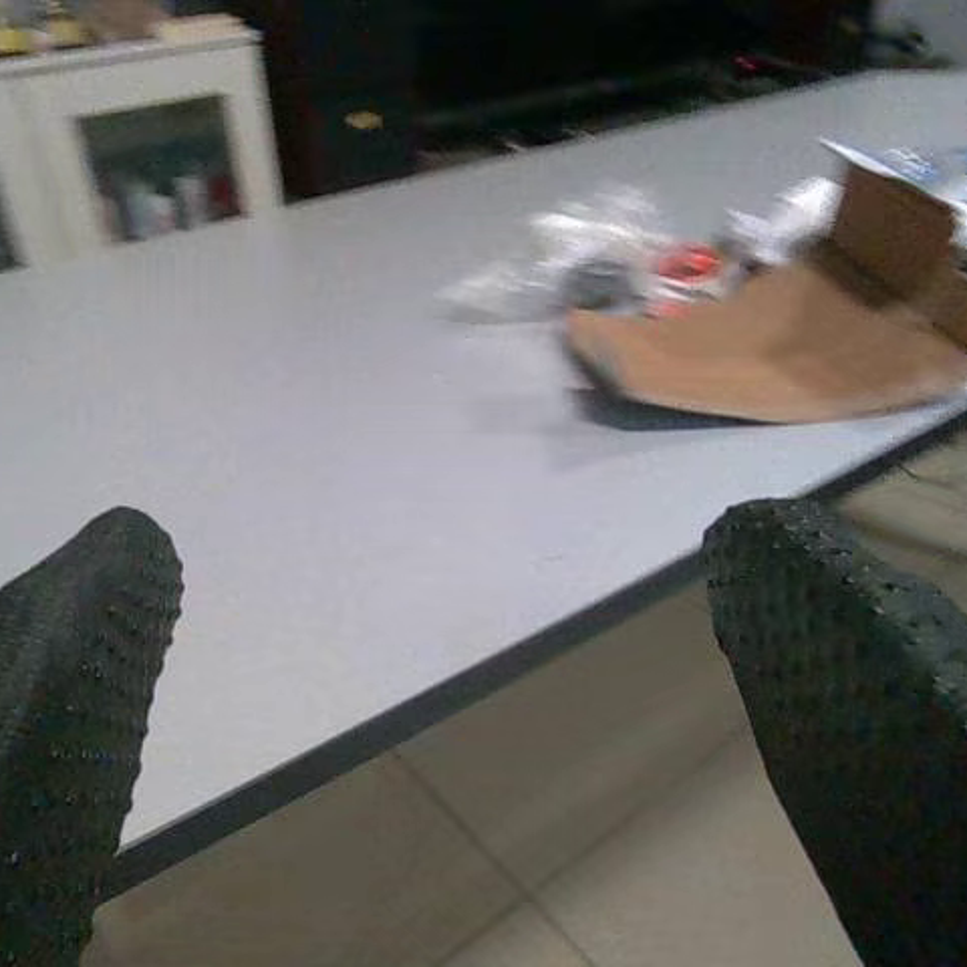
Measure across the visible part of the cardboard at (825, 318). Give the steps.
Real span ≈ 15.4 cm
Edges: (663, 406), (949, 252)
Span in the image = √((949 - 663)² + (406 - 252)²) = 325 px
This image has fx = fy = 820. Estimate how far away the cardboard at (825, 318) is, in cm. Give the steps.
Distance from the camera = focal length · real span / span in the image = 820 · 15.4 / 325 = 38.9 cm
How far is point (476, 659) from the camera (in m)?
0.268
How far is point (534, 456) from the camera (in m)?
0.376
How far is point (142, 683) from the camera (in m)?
0.088
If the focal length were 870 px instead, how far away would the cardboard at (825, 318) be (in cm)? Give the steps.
Distance from the camera = focal length · real span / span in the image = 870 · 15.4 / 325 = 41.2 cm
